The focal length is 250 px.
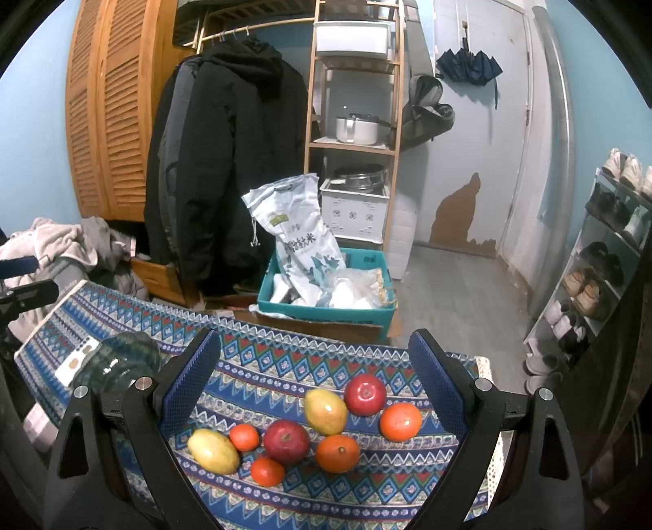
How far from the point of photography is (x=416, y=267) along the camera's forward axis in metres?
1.409

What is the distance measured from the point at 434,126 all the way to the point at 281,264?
2.106 feet

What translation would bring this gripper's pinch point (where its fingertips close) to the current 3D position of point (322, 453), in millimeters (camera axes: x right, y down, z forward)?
(9, 225, 145)

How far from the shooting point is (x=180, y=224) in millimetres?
636

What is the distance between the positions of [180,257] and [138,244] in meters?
0.583

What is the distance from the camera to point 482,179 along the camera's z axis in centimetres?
130.1

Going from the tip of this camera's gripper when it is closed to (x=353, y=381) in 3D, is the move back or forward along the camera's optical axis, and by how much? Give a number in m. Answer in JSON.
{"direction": "forward", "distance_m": 0.237}

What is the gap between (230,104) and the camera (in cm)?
56.7

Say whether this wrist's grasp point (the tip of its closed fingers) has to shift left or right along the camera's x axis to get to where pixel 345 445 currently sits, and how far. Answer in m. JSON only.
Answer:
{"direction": "right", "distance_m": 0.041}

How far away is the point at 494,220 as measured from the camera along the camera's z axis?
1410mm

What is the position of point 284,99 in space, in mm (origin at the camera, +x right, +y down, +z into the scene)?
(-108, -574, 742)

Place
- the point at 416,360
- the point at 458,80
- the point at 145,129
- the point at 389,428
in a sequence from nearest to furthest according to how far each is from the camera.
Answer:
the point at 416,360 < the point at 389,428 < the point at 145,129 < the point at 458,80

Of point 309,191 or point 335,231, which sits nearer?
point 309,191

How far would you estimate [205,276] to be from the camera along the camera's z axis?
0.739m

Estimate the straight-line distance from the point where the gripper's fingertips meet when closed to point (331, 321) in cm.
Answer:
49.7

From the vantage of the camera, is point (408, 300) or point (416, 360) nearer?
point (416, 360)

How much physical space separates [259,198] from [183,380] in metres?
0.577

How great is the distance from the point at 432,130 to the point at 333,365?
74.0 cm

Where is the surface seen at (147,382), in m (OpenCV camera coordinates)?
(-0.059, 0.042, 0.066)

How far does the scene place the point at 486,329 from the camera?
96.9cm

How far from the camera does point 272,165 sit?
0.686 metres

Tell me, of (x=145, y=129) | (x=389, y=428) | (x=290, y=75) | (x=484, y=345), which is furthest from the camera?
(x=484, y=345)

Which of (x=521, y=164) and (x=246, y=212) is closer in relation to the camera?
(x=246, y=212)

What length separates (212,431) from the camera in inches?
10.81

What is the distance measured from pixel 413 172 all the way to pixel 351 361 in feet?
2.849

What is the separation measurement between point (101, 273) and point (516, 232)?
2367mm

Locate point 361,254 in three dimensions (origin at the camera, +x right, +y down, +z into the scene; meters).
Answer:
(0.149, -0.030, 0.803)
